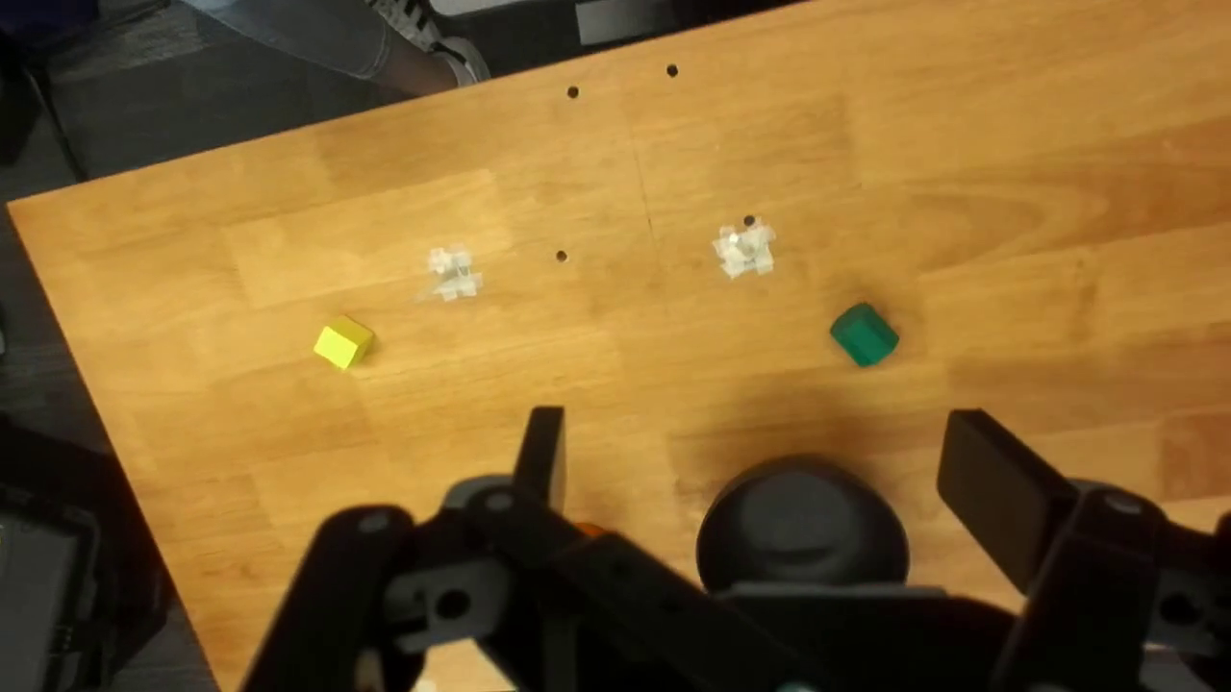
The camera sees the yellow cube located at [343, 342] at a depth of 62.8 cm.
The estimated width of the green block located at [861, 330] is 4.6 cm.
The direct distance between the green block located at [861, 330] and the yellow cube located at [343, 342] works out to 44.0 cm.
